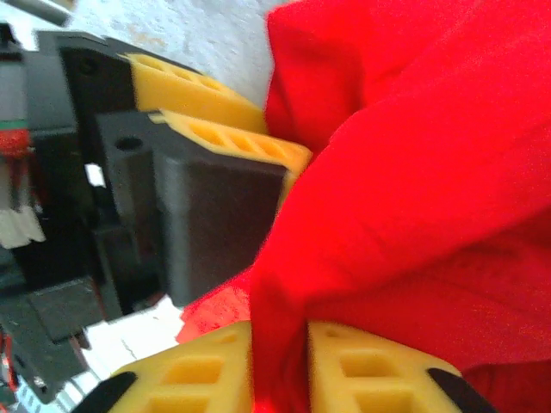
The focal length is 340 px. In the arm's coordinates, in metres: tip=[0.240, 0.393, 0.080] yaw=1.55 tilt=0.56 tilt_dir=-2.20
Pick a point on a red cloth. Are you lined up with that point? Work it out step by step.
Red cloth: pixel (410, 237)
Going straight down, the gripper lands at: (280, 334)
Offset right in the picture ~ 0.031 m
Offset up in the picture ~ 0.027 m
Picture right, in the arm's axes = (cos(yaw), sin(yaw)) = (cos(1.55), sin(1.55)) = (0.021, 1.000)
Picture up, in the arm's axes = (-sin(yaw), cos(yaw)) = (-1.000, 0.021)
Move = offset right * picture right + offset up * picture up = 0.031 * (0.021, 1.000) + 0.027 * (-1.000, 0.021) = (-0.026, 0.032) m
Goal = tip + move = (0.240, 0.393) + (-0.026, 0.032) = (0.214, 0.425) m
Distance to move = sqrt((-0.026)**2 + 0.032**2) = 0.041 m
Lined up (within 0.02 m)? 0.041 >= 0.02, so no
